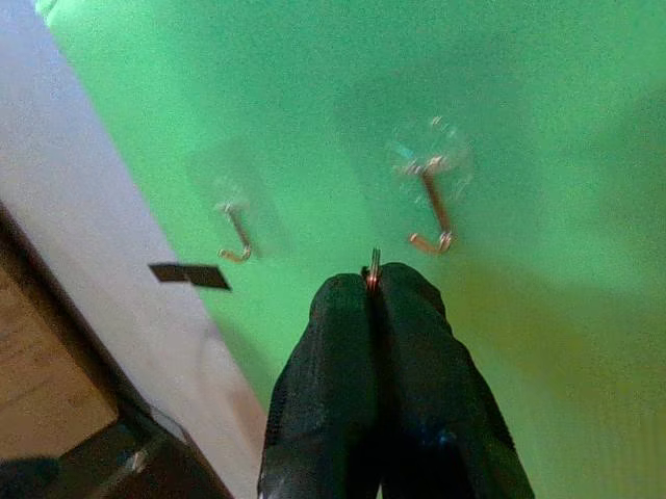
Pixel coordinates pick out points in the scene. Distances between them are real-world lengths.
The point at (91, 115) to the point at (48, 336), how far? Reply in plain English. -> Roughly 50 cm in a straight line.
Please tell me the depth of the point at (157, 406) as seen from the camera. Reply in plain English. -> Looks like 64 cm.
Looking at this photo, what's the depth of the point at (48, 336)? Reply in plain English. -> It's roughly 60 cm from the lens.
